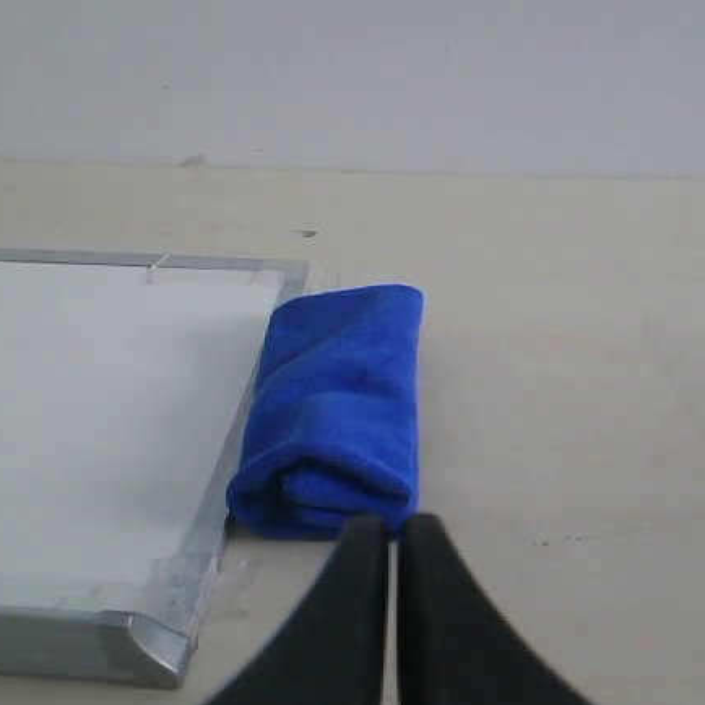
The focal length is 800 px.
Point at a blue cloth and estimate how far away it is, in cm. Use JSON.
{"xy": [328, 455], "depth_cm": 33.1}
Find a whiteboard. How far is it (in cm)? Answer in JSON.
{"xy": [69, 390], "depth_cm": 43.2}
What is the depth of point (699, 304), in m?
0.509
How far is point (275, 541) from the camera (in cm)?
35.2
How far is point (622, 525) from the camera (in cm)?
35.7
